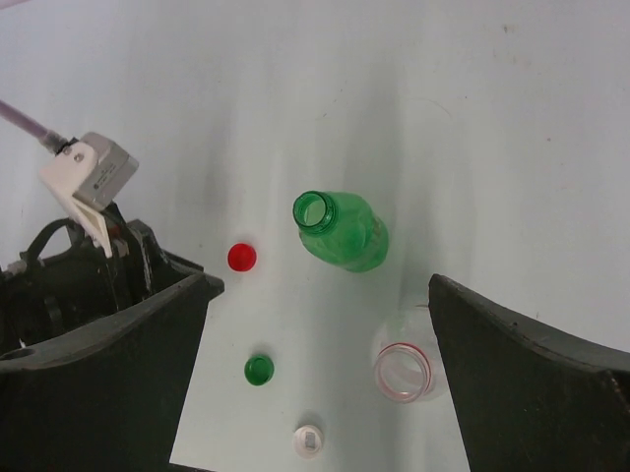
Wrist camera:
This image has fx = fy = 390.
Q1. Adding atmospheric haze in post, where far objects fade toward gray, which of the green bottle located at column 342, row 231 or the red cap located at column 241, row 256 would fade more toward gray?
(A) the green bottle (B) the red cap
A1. (B)

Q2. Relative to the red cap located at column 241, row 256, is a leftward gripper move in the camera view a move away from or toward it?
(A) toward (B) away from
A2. (A)

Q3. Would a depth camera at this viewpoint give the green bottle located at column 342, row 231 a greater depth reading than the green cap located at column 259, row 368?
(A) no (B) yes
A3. (A)

